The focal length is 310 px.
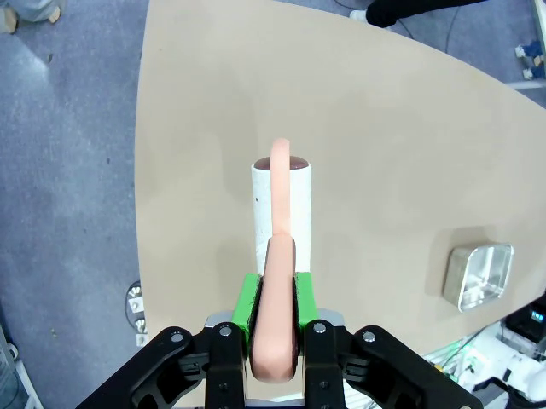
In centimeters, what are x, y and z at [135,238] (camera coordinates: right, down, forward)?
(-53.4, 11.2, 112.9)

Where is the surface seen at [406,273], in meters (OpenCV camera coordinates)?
(0.231, 0.110, 0.493)

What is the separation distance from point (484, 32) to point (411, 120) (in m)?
2.107

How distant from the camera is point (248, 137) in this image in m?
0.377

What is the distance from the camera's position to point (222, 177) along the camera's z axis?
1.230 feet

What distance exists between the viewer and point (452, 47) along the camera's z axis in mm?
1523

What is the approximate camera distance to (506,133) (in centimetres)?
54.6

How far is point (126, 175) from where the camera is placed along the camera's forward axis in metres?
1.085

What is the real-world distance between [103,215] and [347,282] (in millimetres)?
991

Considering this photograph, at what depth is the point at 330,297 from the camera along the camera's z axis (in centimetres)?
45.0

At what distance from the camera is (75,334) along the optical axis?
3.591 ft

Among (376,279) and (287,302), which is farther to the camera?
(376,279)

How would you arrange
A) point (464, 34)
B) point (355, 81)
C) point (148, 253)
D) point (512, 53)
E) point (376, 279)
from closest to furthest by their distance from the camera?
point (148, 253)
point (355, 81)
point (376, 279)
point (464, 34)
point (512, 53)

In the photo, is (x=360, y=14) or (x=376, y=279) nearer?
(x=376, y=279)

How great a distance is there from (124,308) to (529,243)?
145.7cm

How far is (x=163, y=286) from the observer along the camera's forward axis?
1.216 ft

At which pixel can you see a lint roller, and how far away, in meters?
(281, 209), 0.188 meters

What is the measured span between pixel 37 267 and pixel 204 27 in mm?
1207
